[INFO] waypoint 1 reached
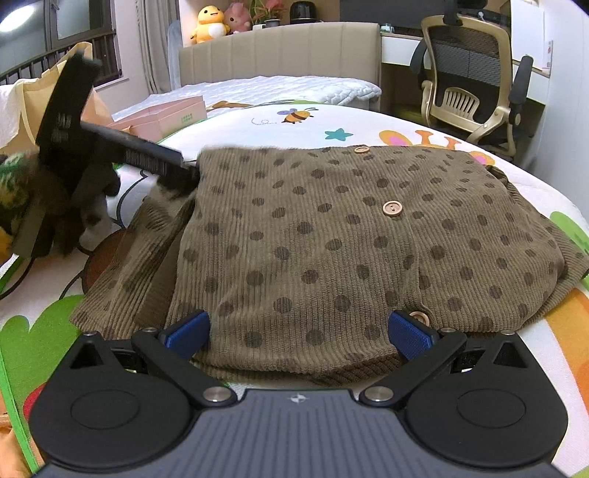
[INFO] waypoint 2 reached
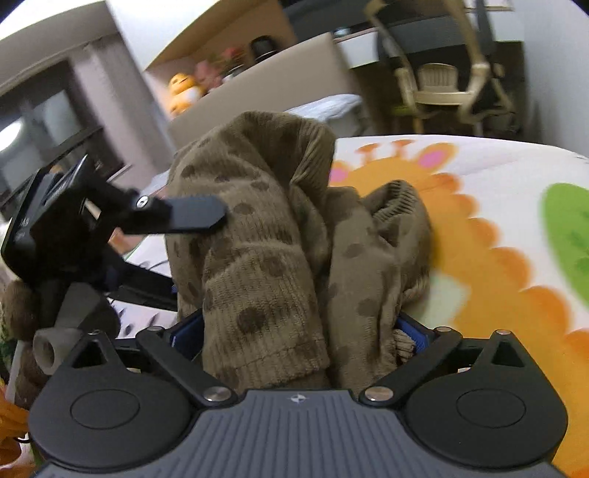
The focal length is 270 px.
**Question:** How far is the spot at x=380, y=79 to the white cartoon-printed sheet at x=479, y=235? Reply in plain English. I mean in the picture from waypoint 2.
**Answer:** Roughly 133.9 centimetres in a straight line.

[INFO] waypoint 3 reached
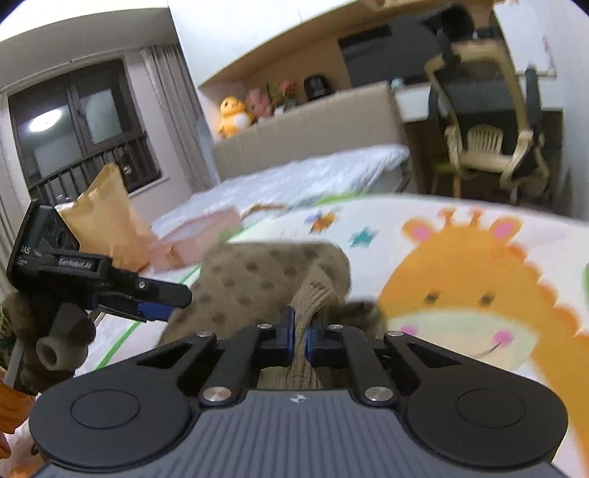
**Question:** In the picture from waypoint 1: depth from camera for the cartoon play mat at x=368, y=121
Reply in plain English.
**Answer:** 43.2 centimetres from the camera.

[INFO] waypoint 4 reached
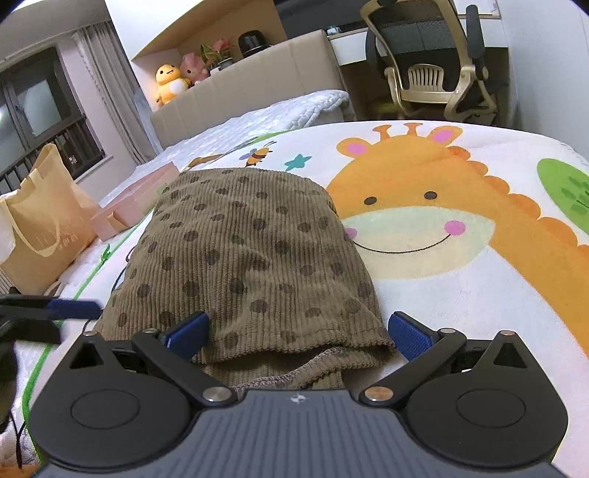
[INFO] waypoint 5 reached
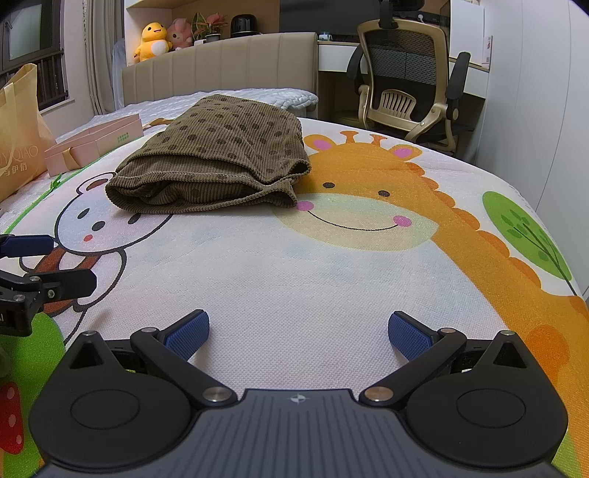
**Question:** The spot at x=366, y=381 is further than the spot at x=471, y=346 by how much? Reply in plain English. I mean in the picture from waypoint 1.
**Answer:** By about 4.1 centimetres.

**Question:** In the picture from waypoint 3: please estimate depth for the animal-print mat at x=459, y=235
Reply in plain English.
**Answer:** I'd say 32.4 centimetres.

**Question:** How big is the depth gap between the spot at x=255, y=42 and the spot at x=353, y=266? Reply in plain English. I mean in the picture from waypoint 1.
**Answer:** It's 111.1 centimetres farther away.

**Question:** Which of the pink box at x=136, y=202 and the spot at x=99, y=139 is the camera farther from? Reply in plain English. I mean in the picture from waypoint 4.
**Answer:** The spot at x=99, y=139 is the farther one.

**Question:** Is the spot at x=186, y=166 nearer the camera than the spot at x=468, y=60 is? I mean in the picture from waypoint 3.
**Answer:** No.

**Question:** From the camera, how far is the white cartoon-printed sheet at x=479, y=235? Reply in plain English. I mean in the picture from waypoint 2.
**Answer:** Maybe 16.9 centimetres.

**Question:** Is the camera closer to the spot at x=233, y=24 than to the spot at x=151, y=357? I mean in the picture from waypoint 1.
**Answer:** No.

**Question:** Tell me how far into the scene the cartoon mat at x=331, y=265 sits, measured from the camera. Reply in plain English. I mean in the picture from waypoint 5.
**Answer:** The depth is 19.2 centimetres.

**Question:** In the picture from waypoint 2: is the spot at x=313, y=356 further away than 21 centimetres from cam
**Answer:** No.

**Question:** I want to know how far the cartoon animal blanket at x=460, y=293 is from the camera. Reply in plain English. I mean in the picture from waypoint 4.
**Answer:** I'd estimate 14.6 centimetres.

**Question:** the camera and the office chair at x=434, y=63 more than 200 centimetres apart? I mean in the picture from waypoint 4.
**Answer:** No.

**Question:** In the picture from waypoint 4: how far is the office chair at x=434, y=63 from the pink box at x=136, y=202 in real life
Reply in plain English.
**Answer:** ~120.8 centimetres

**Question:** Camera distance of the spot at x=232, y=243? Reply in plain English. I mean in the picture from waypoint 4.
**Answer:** Roughly 16.6 centimetres from the viewpoint.

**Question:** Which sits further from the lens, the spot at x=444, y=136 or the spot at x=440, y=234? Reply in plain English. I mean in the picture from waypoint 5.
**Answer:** The farther one is the spot at x=444, y=136.

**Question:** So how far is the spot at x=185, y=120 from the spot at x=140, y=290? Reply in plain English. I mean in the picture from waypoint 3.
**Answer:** I'd say 284.2 centimetres.

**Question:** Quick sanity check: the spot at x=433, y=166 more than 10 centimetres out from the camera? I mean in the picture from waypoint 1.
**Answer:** Yes.

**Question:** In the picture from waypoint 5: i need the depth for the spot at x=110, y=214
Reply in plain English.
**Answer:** The depth is 24.8 centimetres.

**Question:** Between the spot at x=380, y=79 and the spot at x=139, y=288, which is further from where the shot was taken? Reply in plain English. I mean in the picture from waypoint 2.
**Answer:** That would be the spot at x=380, y=79.

